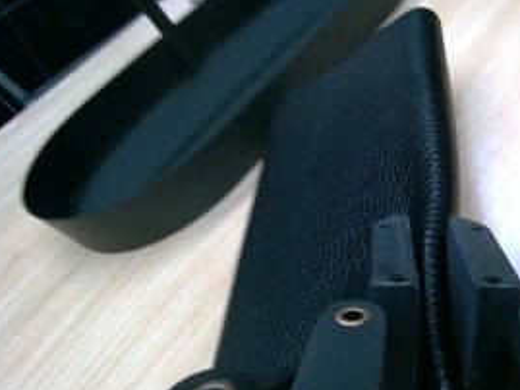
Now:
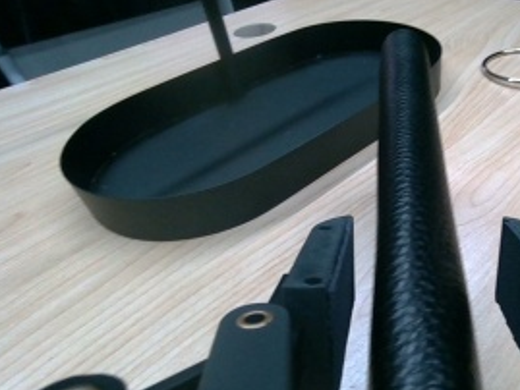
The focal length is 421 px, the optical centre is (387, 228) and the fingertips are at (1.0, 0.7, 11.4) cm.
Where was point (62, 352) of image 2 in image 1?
[61, 387]
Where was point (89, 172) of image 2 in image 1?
[67, 195]
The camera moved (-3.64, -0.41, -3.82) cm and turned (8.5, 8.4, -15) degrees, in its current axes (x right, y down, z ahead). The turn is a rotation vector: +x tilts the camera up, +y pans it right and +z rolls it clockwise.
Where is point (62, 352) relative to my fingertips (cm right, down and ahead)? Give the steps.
Same point in image 1: (61, 387)
Lens distortion: small
Corrected for the turn = (61, 387) rotated by (-8.5, -8.4, 15) degrees = (-124, 372)
Shift in x = -124 − 62 = -186 px
Pixels from centre = -124 − 387 = -511 px
Depth = (focal length × move right − pixels from centre × move ahead) ÷ shift = (421 × (-3.64) − (-511) × (-3.82)) ÷ (-186) = (-1532.44 − 1952.02) ÷ (-186) = -3484.46 ÷ (-186) = 18.7 cm
Right of the camera ≈ -14.6 cm
Down from the camera ≈ 5.6 cm
Offset = (right, down, depth) − fingertips = (-14.6, 5.6, 18.7) − (1.0, 0.7, 11.4) = (-15.6, 4.9, 7.3) cm
Between the fingers? no
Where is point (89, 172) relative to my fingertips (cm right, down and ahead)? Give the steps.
Same point in image 1: (67, 195)
Lens distortion: small
Corrected for the turn = (67, 195) rotated by (-8.5, -8.4, 15) degrees = (-22, 157)
Shift in x = -22 − 89 = -111 px
Pixels from centre = -22 − 387 = -409 px
Depth = (focal length × move right − pixels from centre × move ahead) ÷ shift = (421 × (-3.64) − (-409) × (-3.82)) ÷ (-111) = (-1532.44 − 1562.38) ÷ (-111) = -3094.82 ÷ (-111) = 27.9 cm
Right of the camera = (x − centre x) × depth ÷ focal length = (89 − 387) × 27.9 ÷ 421 = -19.7 cm
Down from the camera = (y − centre y) × depth ÷ focal length = (172 − 228) × 27.9 ÷ 421 = -3.7 cm
Offset = (right, down, depth) − fingertips = (-19.7, -3.7, 27.9) − (1.0, 0.7, 11.4) = (-20.7, -4.4, 16.5) cm
Between the fingers? no
